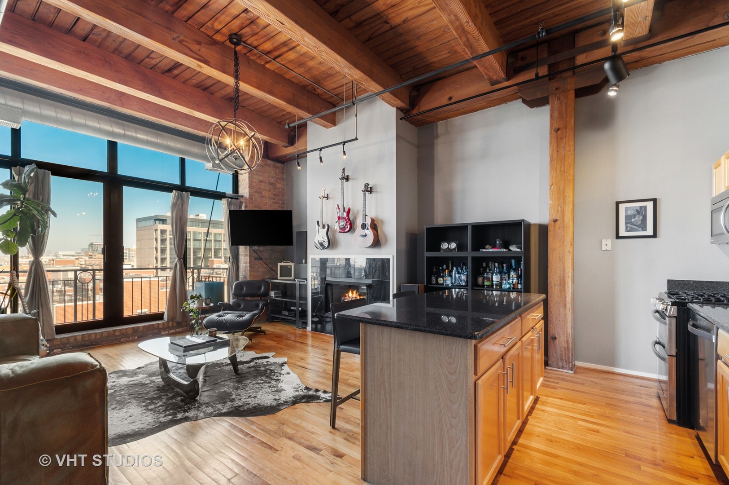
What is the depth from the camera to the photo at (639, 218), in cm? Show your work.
Edge pixels: (616, 218), (657, 218)
Actual span parallel to the image plane ≈ 42.3 cm
Span in the image = 657 − 616 = 41 px
Focal length ≈ 300 px
Distance from the camera = focal length × actual span ÷ span in the image = 300 × 42.3 ÷ 41 = 309.5 cm
